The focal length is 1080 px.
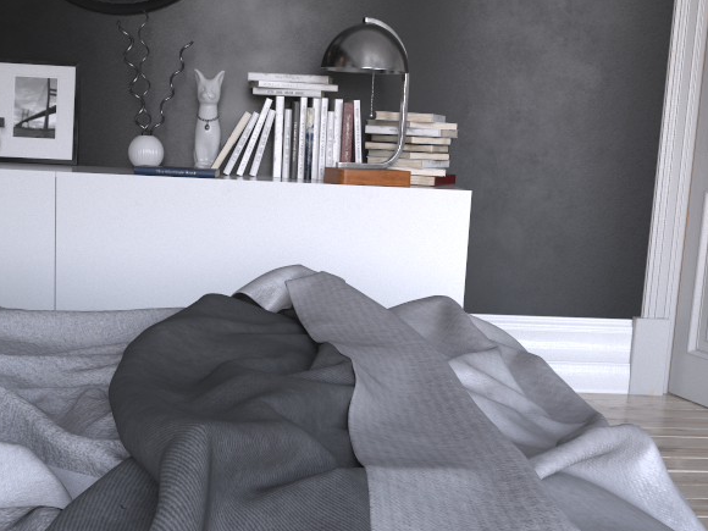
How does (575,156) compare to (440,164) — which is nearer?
(440,164)

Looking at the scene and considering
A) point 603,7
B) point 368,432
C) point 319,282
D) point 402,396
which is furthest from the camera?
point 603,7

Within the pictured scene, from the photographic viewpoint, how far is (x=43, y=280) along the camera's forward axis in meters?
3.80

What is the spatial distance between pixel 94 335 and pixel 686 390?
3.34 metres

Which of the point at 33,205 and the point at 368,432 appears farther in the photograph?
the point at 33,205

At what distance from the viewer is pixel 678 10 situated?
4.58m

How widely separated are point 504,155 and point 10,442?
3630 mm

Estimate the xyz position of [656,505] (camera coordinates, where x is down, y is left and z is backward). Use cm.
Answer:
(34, -43, -154)

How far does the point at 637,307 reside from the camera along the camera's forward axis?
15.6ft

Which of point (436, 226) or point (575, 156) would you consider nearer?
point (436, 226)

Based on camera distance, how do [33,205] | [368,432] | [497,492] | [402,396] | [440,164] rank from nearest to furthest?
[497,492] < [368,432] < [402,396] < [33,205] < [440,164]

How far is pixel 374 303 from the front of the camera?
2.09m

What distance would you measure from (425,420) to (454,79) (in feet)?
10.5

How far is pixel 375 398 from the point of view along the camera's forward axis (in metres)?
1.54

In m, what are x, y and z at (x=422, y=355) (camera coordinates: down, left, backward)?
(0.15, -0.11, -1.80)

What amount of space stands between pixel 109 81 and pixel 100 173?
739 mm

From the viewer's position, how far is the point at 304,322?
6.75ft

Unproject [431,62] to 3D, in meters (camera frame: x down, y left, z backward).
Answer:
(-0.83, -0.32, -4.51)

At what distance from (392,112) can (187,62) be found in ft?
2.93

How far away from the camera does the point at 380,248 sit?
3.92 metres

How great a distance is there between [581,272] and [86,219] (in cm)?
214

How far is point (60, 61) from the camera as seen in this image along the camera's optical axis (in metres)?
4.32

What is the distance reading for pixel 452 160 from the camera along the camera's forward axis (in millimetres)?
4574
